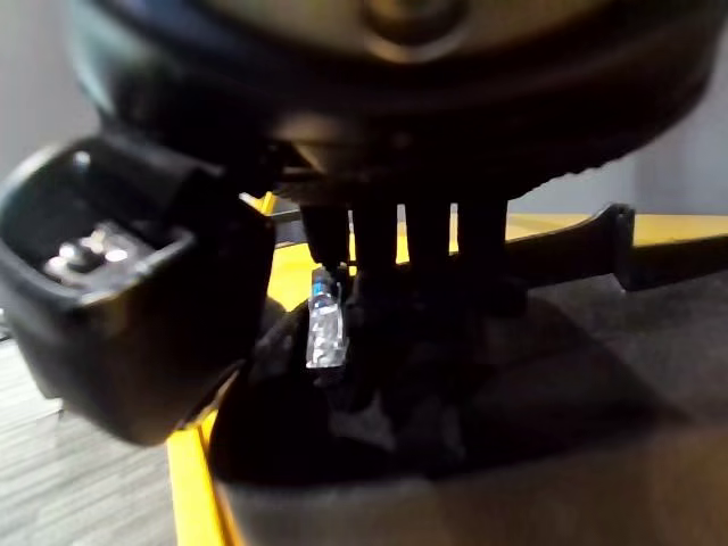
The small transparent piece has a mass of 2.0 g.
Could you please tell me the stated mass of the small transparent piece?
2.0 g
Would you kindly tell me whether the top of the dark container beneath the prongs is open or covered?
The top of the dark container appears to be open.
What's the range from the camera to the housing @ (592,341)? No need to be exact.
0.17 m
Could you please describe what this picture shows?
A close-up from a robot's wrist or gripper camera shows dark mechanical parts with several finger-like prongs, a small clear piece with a blue band among them, and a dark container with bright yellow surfaces behind and beside it.
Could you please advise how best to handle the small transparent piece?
Grip it gently and steadily.
